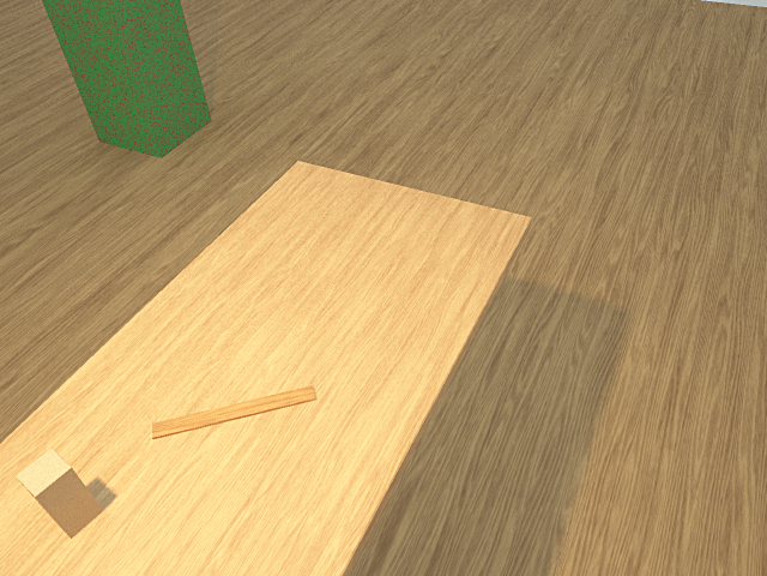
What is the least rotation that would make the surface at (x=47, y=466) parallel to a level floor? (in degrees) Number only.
0
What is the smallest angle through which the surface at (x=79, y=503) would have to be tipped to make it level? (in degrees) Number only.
90
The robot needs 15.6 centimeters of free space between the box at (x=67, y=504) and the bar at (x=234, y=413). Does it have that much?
Nope.
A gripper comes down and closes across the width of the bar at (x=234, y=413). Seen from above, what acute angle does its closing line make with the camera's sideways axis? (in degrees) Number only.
78
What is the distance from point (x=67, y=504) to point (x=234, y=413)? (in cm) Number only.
23.5
